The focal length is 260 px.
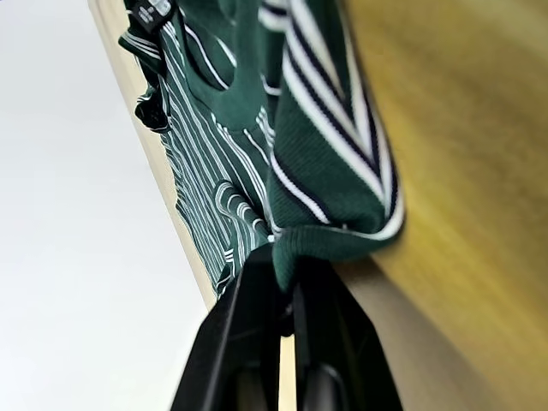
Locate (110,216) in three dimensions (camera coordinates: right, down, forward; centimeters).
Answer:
(-39.8, -1.5, 61.3)

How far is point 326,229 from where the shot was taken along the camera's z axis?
0.070m

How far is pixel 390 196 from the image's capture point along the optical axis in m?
0.063

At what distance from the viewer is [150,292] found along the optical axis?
650 mm

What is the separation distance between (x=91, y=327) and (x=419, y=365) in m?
0.730

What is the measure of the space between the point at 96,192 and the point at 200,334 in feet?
2.234

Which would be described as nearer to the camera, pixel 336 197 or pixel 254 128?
pixel 336 197

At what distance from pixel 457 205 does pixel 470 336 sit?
3.8 cm

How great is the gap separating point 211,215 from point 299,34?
20.7 centimetres

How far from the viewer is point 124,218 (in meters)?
0.626

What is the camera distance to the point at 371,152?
0.204ft

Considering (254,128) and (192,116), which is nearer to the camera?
(254,128)

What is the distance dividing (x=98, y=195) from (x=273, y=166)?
675 millimetres

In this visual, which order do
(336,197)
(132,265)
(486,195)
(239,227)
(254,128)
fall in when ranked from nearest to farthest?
(486,195), (336,197), (254,128), (239,227), (132,265)

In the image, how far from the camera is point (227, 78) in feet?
0.410

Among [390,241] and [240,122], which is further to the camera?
[240,122]

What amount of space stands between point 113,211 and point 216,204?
0.529m

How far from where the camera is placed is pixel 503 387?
6.4 centimetres

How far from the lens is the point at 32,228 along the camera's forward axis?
55.2cm

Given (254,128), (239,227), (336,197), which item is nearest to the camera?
(336,197)

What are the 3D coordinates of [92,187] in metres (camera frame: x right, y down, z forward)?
(-0.429, -0.082, 0.597)

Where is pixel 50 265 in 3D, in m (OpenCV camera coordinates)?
(-0.499, 0.095, 0.567)

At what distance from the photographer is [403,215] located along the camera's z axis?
0.204 ft
